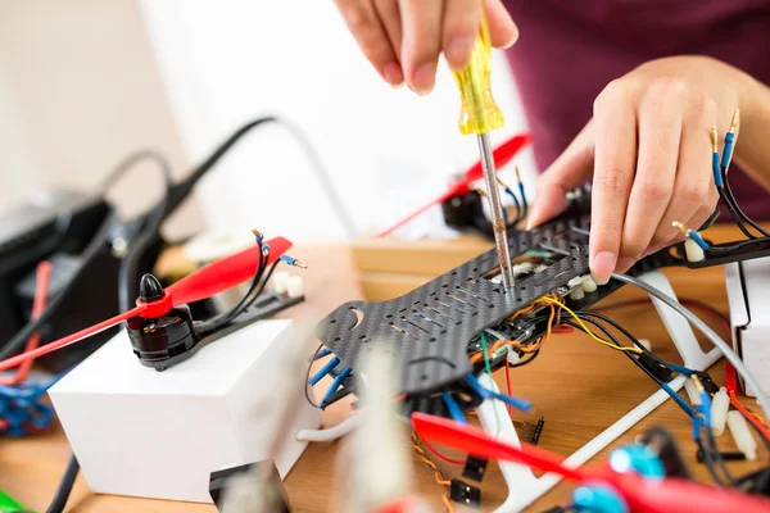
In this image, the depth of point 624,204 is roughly 56.3 centimeters.
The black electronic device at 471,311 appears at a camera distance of 53.1 centimeters.
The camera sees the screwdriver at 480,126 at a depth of 51.3 centimeters.
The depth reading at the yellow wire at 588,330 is 57.2 centimeters.
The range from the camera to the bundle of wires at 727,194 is 56.0 centimeters.
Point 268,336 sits 57.2 centimeters from the camera.
